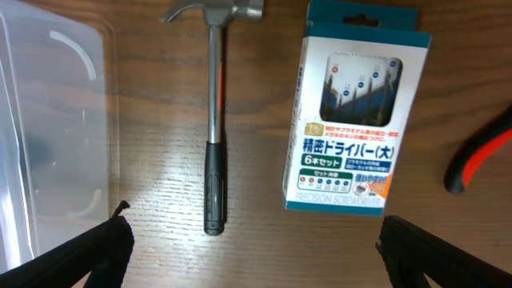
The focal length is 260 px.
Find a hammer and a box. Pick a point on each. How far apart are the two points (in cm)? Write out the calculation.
Hammer: pixel (216, 21), depth ≈ 16.5 cm
Box: pixel (362, 60), depth ≈ 17.1 cm
Offset across the image ≈ 9.8 cm
Depth offset = 17.1 − 16.5 = 0.6 cm
Distance = √(offset across the image² + depth offset²) = √(9.8² + 0.6²) = 9.8 cm
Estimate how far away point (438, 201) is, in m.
0.217
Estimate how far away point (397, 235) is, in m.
0.085
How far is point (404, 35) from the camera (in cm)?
16.0
